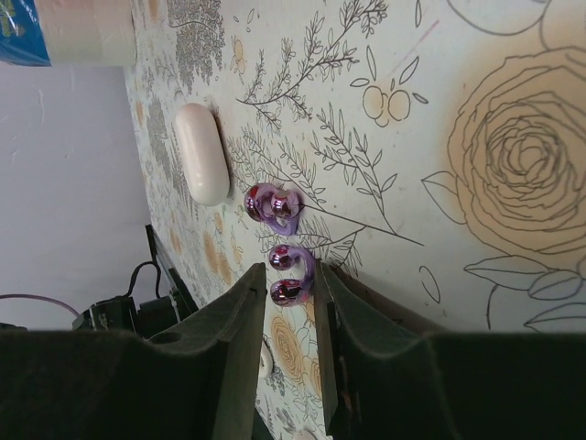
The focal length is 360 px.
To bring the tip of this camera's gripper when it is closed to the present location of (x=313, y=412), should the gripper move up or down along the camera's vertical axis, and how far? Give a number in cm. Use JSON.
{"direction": "down", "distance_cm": 8.3}

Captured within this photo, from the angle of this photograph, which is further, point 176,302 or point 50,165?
point 50,165

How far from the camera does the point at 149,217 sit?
790mm

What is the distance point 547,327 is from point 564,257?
1.6cm

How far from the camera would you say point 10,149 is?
639 millimetres

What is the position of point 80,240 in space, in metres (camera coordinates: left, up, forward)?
(0.440, -0.034, 0.737)

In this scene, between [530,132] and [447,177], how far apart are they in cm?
2.2

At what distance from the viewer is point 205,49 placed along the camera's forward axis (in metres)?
0.225

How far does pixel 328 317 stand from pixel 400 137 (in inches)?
2.07

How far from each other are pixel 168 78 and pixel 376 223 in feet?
0.976

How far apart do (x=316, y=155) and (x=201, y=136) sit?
0.108 meters

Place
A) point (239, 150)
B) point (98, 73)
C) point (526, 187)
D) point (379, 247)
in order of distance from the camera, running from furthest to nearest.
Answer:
point (98, 73), point (239, 150), point (379, 247), point (526, 187)

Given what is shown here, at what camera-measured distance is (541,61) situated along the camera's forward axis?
0.065 metres

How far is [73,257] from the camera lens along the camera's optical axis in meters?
0.741

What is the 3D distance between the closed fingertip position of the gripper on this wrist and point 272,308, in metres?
0.074

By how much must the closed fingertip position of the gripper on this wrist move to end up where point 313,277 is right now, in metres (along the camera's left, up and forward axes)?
(-0.010, -0.003, 0.000)

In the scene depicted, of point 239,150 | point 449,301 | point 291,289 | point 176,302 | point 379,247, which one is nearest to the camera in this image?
point 449,301

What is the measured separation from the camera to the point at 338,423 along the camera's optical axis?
0.080 metres

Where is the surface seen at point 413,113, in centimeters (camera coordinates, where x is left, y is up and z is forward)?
(-3.1, 2.9, 9.3)

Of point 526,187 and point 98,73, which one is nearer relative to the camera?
point 526,187

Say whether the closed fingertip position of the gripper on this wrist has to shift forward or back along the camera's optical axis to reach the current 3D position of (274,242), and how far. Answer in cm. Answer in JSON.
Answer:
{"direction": "forward", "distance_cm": 4.2}

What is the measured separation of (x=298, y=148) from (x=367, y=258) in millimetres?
55

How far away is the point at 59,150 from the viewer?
2.210ft

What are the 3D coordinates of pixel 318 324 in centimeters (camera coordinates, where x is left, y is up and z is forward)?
(-0.9, -3.6, 13.0)

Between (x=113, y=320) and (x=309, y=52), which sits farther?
(x=113, y=320)

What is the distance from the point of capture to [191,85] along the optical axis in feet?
0.884

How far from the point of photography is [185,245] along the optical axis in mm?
436
